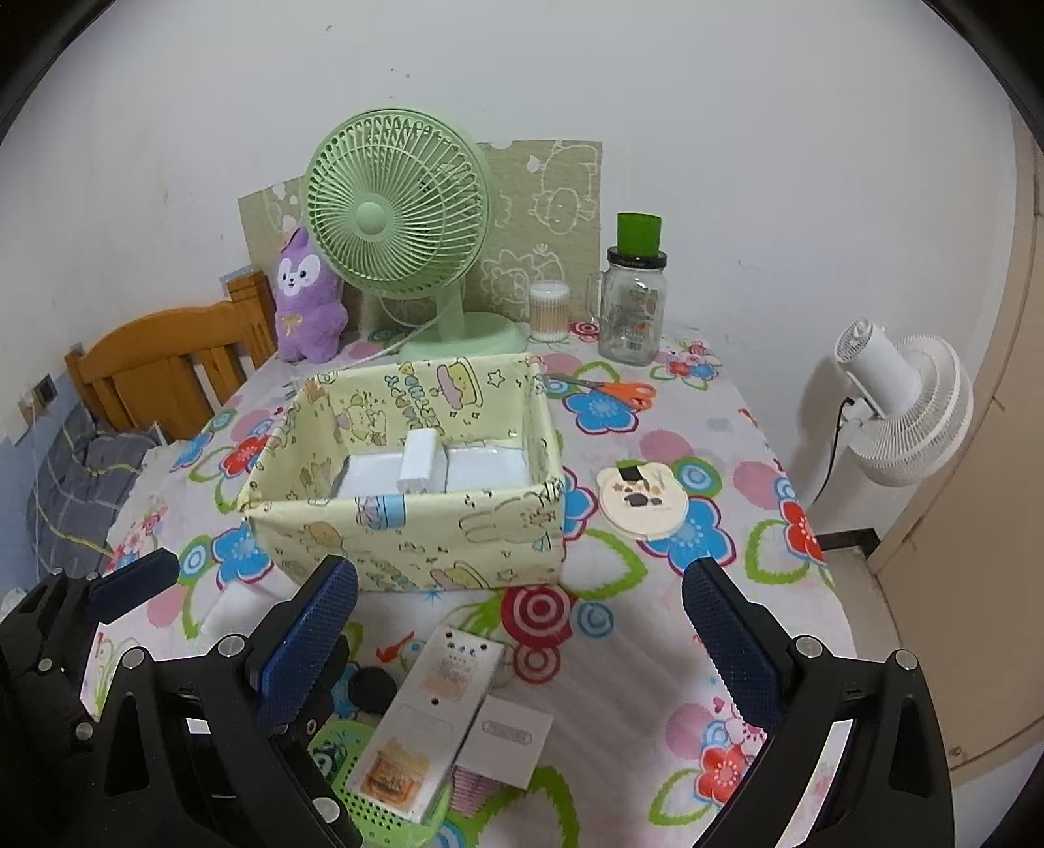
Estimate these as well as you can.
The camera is 24.8 cm above the tabletop.
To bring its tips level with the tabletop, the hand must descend 13.6 cm.
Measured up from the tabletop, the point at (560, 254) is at 10.5 cm.
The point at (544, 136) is 29.0 cm above the tabletop.
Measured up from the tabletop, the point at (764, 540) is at 0.0 cm.
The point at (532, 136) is 29.1 cm above the tabletop.
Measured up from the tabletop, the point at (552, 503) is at 9.0 cm.
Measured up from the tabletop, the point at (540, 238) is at 13.1 cm.
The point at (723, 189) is 23.2 cm above the tabletop.
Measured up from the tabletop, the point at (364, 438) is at 3.3 cm.
